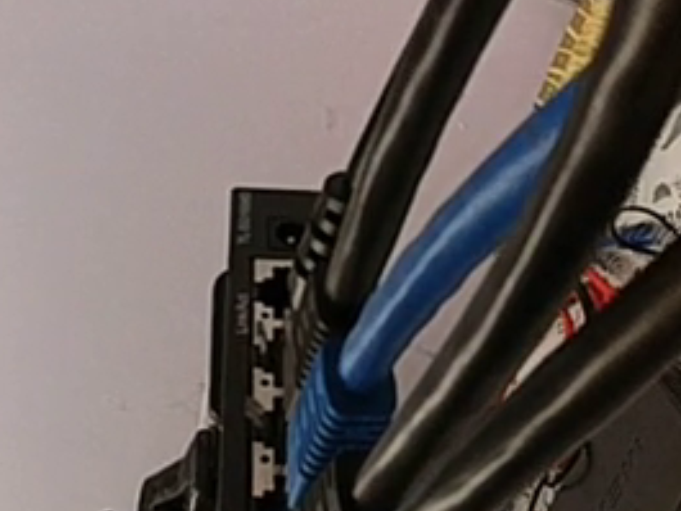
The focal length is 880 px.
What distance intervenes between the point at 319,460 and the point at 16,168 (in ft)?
2.167

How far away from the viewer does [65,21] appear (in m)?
0.699

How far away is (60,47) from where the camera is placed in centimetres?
69.7

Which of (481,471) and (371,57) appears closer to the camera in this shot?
(481,471)

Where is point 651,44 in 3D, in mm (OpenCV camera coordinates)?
(19, -13, 49)

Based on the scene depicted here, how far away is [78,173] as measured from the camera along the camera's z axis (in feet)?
2.284

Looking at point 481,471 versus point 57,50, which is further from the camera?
point 57,50

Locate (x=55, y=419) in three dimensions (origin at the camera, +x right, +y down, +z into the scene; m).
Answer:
(-0.234, 0.136, 0.687)

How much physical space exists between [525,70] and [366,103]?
0.146 metres

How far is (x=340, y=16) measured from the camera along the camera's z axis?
73.2 centimetres

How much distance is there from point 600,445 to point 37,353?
1.551 ft

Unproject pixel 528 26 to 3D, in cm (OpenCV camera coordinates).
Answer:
(16.8, -20.3, 75.3)

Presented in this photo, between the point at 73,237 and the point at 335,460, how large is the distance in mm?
645

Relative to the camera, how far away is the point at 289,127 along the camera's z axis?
0.722 m

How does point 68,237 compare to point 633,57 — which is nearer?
point 633,57

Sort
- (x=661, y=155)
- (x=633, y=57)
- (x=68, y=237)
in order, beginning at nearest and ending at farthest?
(x=633, y=57) → (x=661, y=155) → (x=68, y=237)

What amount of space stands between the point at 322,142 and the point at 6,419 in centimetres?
35.1

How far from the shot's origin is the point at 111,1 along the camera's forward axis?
705 millimetres

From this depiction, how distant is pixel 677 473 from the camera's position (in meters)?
0.317

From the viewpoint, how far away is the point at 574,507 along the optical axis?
0.395m

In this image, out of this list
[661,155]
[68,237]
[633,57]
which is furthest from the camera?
[68,237]

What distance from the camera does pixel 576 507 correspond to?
392 mm
